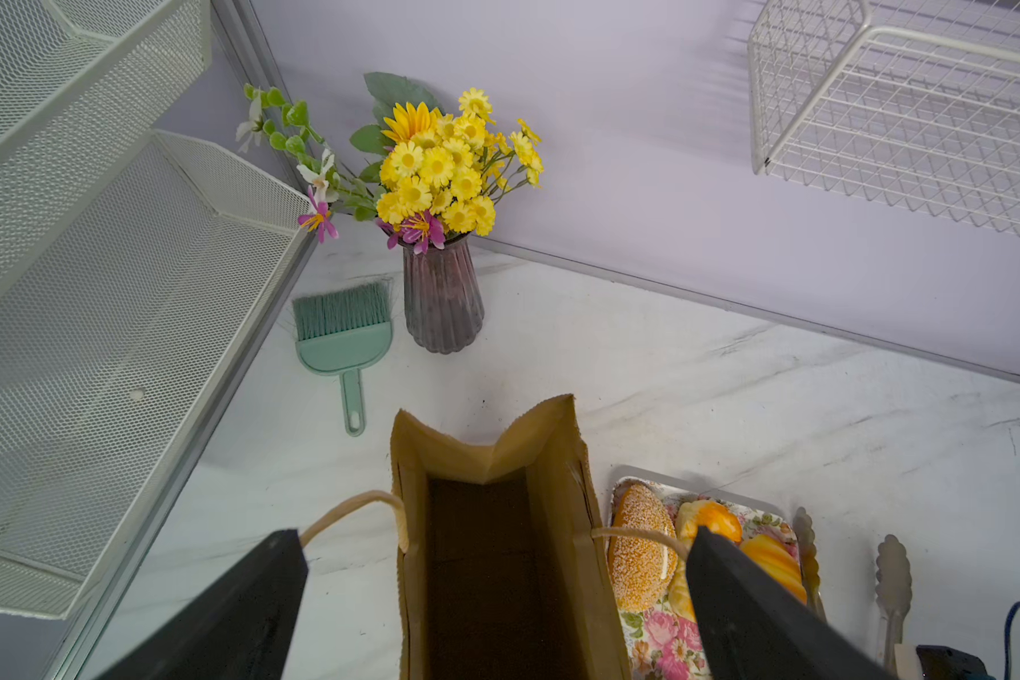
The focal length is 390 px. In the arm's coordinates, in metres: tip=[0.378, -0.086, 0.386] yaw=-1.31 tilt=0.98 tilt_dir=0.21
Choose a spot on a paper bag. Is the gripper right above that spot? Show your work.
Paper bag: at (510, 615)
Going straight down, the gripper lands at: (482, 566)
Offset right in the image ≈ 0.029 m
Offset up in the image ≈ -0.041 m
Image right, in the arm's axes = (cos(yaw), sin(yaw)) = (cos(-1.31), sin(-1.31)) = (0.258, -0.966)
Image up, in the arm's axes = (-sin(yaw), cos(yaw)) = (0.966, 0.258)
Move = offset right × image right + offset up × image up = 0.029 × (0.258, -0.966) + (-0.041) × (0.966, 0.258) = (-0.032, -0.039) m
Goal = tip + move = (0.378, -0.086) + (-0.032, -0.039) = (0.346, -0.125) m
Distance to move = √((-0.032)² + (-0.039)²) = 0.050 m
Lined up (within 0.02 m)? 0.050 ≥ 0.02, so no
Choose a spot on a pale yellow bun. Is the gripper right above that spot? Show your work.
Pale yellow bun: at (639, 560)
Going straight down, the gripper lands at: (482, 566)
Offset right in the image ≈ 0.161 m
Offset up in the image ≈ 0.005 m
Image right, in the arm's axes = (cos(yaw), sin(yaw)) = (cos(-1.31), sin(-1.31)) = (0.258, -0.966)
Image up, in the arm's axes = (-sin(yaw), cos(yaw)) = (0.966, 0.258)
Move = offset right × image right + offset up × image up = 0.161 × (0.258, -0.966) + 0.005 × (0.966, 0.258) = (0.046, -0.154) m
Goal = tip + move = (0.378, -0.086) + (0.046, -0.154) = (0.424, -0.240) m
Distance to move = √(0.046² + (-0.154)²) = 0.161 m
Lined up (within 0.02 m)? 0.161 ≥ 0.02, so no
